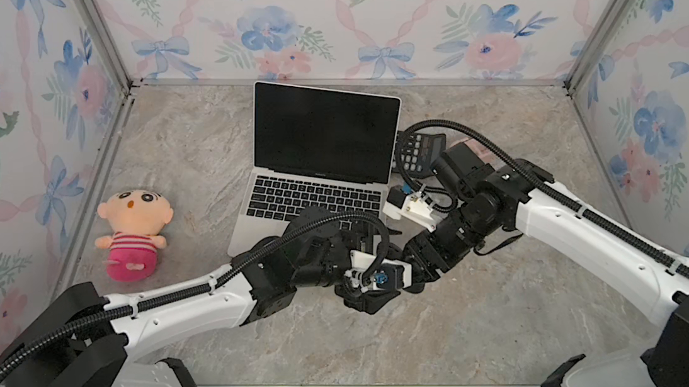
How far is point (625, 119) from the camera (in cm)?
106.2
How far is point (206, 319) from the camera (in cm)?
53.0
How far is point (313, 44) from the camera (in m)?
1.175
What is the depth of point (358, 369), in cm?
80.3
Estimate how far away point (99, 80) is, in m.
1.160
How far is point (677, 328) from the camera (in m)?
0.421
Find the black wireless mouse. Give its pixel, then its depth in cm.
(369, 301), 69.6 cm
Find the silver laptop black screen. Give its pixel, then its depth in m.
(341, 168), 1.037 m
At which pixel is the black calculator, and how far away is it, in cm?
(419, 150), 106.1 cm
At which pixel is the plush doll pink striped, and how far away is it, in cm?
(137, 219), 89.8 cm
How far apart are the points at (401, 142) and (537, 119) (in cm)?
35.6
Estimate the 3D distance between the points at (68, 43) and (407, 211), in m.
0.797
